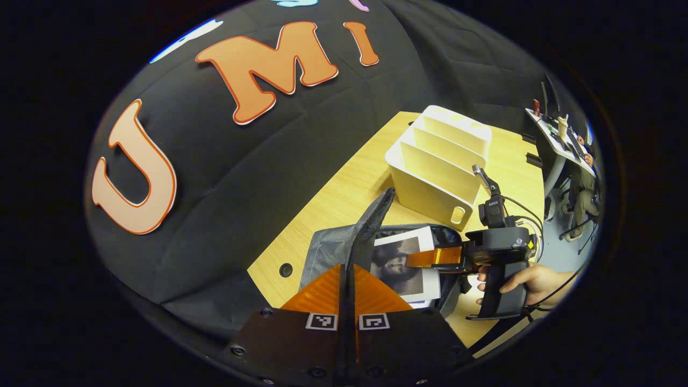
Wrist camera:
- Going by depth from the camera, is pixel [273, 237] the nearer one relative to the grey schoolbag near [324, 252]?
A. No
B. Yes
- A
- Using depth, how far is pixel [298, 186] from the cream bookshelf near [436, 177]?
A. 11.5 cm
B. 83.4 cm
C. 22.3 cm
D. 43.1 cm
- D
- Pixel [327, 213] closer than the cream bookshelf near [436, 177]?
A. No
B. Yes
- A
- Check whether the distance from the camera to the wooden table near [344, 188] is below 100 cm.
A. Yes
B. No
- A
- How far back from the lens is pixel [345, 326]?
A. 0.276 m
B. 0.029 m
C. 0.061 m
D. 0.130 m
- C
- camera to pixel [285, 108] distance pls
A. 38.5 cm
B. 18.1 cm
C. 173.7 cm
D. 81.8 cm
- A
